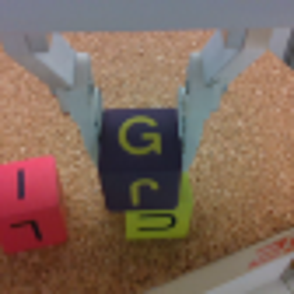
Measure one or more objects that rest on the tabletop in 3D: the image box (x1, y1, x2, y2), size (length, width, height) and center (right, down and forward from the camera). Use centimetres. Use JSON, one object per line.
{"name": "yellow-green cube", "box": [126, 172, 192, 238], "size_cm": [3.9, 1.5, 3.8], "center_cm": [0.9, 3.7, 19.5]}

